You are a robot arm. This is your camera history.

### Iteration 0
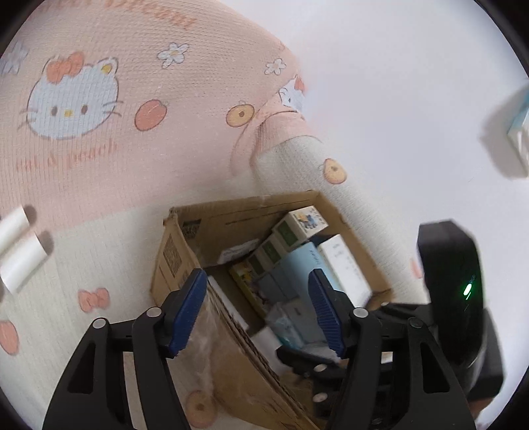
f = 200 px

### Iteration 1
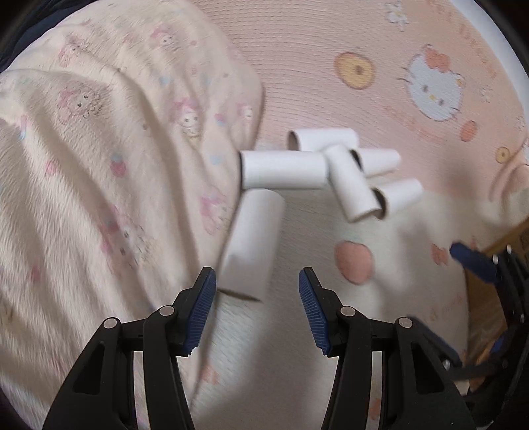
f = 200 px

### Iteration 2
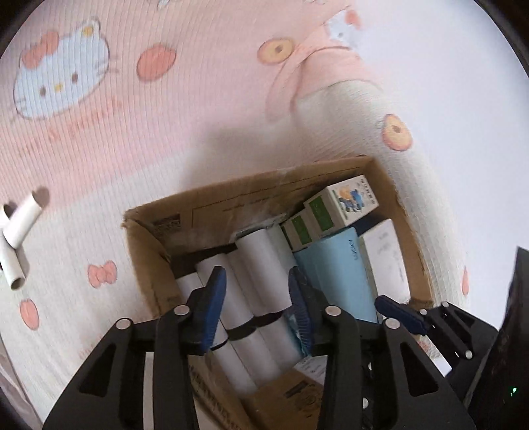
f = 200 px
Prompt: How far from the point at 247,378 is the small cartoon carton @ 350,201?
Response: They're about 274 millimeters apart.

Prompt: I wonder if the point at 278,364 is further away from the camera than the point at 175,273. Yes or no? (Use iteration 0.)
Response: Yes.

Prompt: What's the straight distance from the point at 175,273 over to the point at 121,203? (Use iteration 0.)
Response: The distance is about 260 millimeters.

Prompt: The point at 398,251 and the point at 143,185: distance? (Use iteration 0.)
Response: That's roughly 517 millimeters.

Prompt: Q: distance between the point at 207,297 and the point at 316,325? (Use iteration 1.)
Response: Around 56 millimeters, point to point.

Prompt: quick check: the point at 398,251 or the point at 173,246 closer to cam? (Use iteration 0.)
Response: Looks like the point at 173,246.

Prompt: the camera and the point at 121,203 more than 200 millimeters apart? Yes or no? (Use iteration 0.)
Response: Yes.

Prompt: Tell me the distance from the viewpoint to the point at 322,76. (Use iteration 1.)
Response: I'd estimate 240 millimeters.

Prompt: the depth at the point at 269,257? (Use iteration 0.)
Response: The camera is 340 millimeters from the point at 269,257.

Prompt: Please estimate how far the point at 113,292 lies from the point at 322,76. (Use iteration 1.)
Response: My estimate is 346 millimeters.

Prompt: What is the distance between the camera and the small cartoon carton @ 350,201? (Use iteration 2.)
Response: Approximately 237 millimeters.

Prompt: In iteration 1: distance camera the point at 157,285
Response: Close to 118 millimeters.

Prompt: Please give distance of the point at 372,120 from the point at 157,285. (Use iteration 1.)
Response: Estimated: 368 millimeters.

